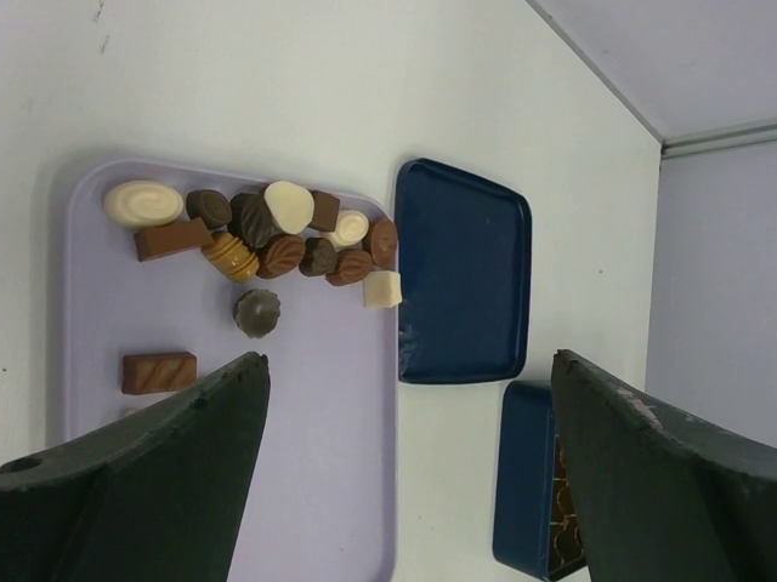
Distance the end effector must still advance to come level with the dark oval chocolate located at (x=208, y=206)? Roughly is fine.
Approx. 14 cm.
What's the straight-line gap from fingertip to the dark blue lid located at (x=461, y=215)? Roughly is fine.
Approx. 34 cm.
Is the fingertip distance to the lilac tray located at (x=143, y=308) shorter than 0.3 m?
Yes.
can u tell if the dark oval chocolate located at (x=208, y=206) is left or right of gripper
Left.
